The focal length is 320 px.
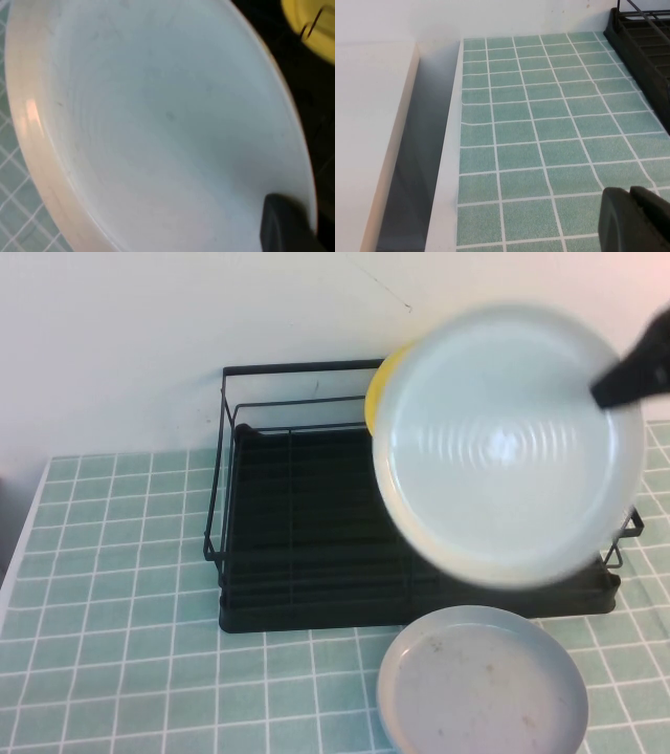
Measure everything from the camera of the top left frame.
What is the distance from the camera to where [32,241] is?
45.9cm

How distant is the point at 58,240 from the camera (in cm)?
45.5

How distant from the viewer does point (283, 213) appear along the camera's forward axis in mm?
97

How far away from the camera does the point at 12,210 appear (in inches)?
18.74

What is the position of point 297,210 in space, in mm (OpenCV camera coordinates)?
(42, 25, 100)

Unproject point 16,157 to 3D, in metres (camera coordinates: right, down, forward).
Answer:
(-0.229, 0.044, 0.498)

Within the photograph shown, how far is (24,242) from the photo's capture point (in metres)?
0.460

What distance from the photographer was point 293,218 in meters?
0.093

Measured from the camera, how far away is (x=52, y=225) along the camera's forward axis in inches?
18.22

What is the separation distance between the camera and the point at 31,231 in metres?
0.463

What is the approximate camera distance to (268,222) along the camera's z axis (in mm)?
106

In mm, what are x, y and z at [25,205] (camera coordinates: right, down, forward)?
(-204, 112, 474)
